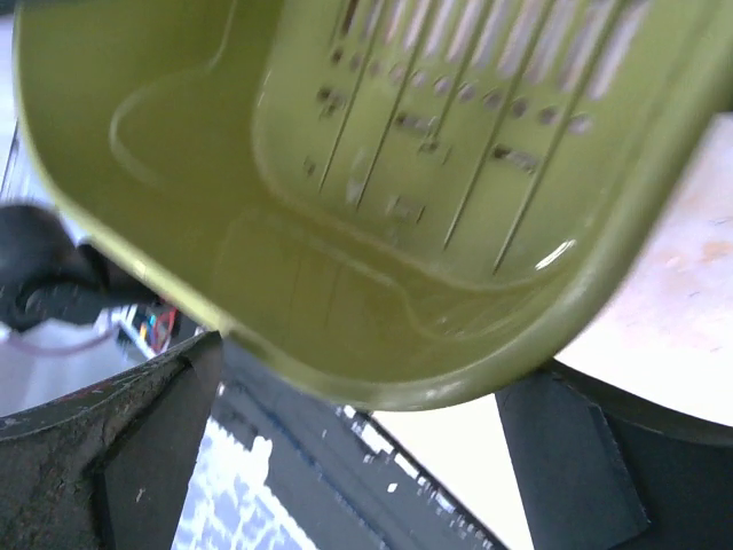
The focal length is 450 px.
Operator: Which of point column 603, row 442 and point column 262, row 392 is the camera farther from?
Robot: point column 262, row 392
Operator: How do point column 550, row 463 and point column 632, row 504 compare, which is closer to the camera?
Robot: point column 632, row 504
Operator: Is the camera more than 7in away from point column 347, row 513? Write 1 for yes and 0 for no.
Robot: 1
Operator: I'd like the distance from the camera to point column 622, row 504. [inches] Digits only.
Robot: 2.9
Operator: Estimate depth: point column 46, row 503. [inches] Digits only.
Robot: 2.6
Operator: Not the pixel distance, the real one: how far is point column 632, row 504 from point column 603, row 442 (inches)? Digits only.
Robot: 0.4
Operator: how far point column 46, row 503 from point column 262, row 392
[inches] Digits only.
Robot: 12.5
